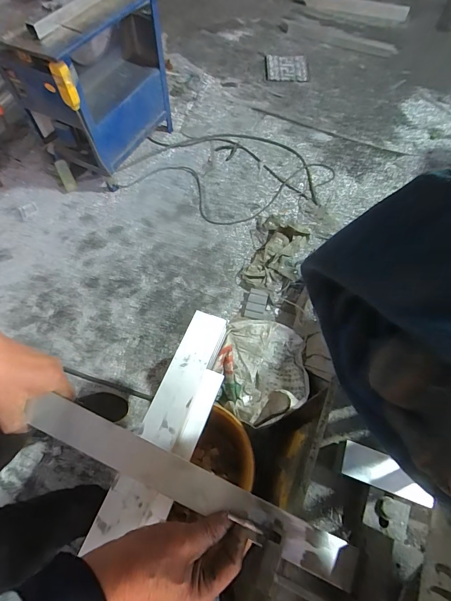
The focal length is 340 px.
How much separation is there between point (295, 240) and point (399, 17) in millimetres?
1694

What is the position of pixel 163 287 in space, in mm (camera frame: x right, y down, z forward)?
(-252, -51, 1345)

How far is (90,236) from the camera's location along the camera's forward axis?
144.5cm

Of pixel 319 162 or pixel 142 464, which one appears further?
pixel 319 162

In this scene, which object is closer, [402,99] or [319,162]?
[319,162]

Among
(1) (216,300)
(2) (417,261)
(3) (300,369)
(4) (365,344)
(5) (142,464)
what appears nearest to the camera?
(2) (417,261)

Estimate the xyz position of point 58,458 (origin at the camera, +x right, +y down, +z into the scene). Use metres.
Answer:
(-0.537, 0.509, 1.073)

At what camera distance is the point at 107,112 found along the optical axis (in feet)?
4.61

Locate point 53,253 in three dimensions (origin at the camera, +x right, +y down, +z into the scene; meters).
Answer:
(-0.726, -0.196, 1.402)

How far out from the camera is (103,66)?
1316 mm

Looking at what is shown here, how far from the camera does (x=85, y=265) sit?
1.38m

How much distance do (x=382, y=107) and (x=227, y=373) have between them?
171.0 centimetres

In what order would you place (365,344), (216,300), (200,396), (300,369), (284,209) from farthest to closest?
(284,209) > (216,300) > (300,369) > (200,396) > (365,344)

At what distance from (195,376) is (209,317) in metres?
0.14

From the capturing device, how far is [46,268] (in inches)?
53.68

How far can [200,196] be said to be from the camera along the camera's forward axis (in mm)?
1562

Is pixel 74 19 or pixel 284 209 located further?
pixel 284 209

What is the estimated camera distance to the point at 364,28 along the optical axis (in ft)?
6.38

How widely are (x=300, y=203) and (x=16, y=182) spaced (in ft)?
4.39

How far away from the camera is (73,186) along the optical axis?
5.020 ft

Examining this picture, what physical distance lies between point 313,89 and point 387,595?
2097 mm

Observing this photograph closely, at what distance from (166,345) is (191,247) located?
45.0 centimetres

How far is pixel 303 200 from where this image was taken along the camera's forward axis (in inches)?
60.20
